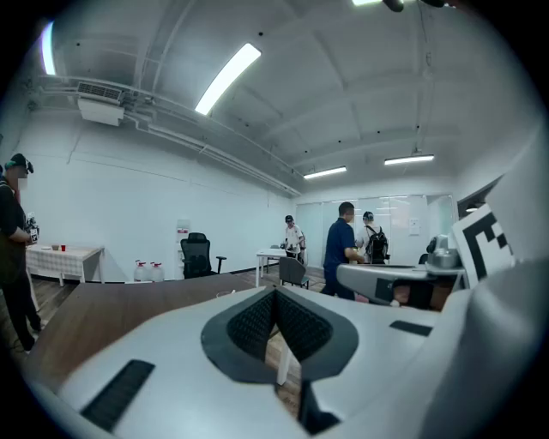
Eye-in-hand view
how far apart the spot at pixel <334, 171> and the spot at pixel <370, 196>
Measure in m.
Answer:
1.6 m.
how far behind the spot at pixel <159, 255>, depth-wise, is the spot at pixel <312, 208>? Measure in m.
Answer:
2.7 m.
Range to the spot at pixel <318, 243>? Measure in m.
Answer:
4.4 m.
How far off is the spot at pixel <334, 171> from whoever took this picture? Measure in m.
Answer:
3.3 m.
depth of the spot at pixel <230, 202>
Measure in m.
Answer:
3.4 m.
